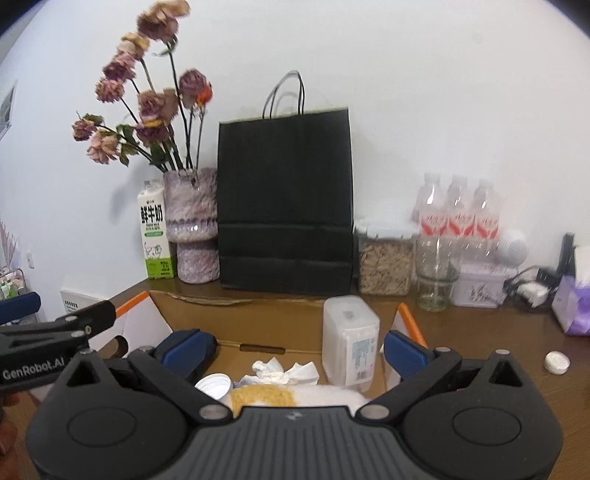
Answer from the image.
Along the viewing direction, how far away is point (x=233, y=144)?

47.7 cm

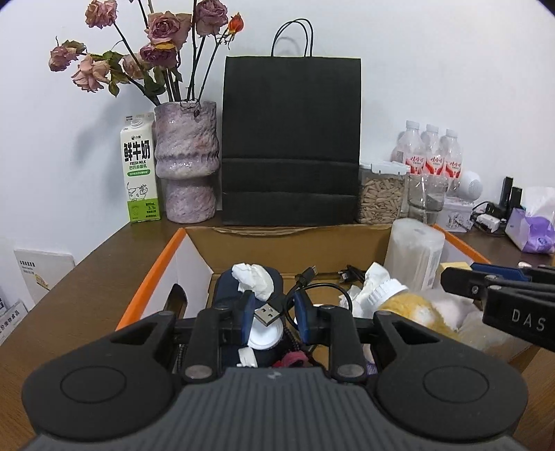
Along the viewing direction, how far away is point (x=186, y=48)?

43.3 cm

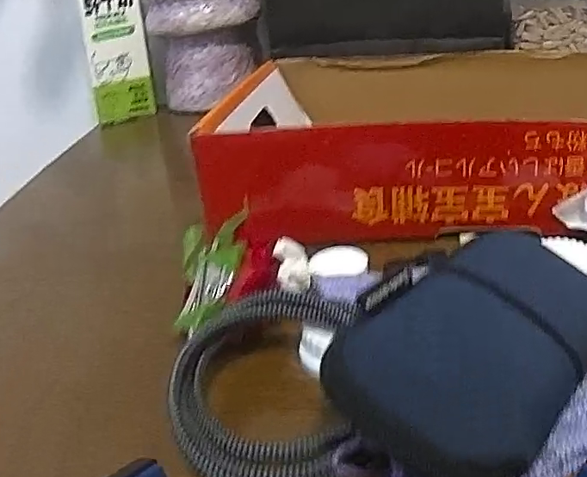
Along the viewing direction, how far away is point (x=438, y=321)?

20.2 cm

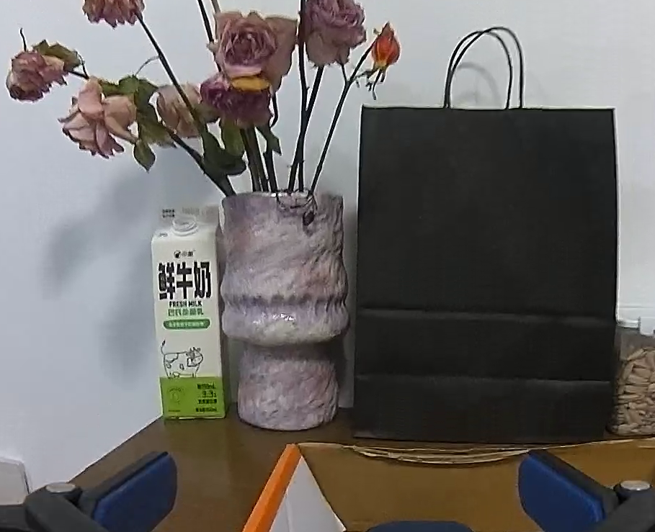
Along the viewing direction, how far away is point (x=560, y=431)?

48.0 cm

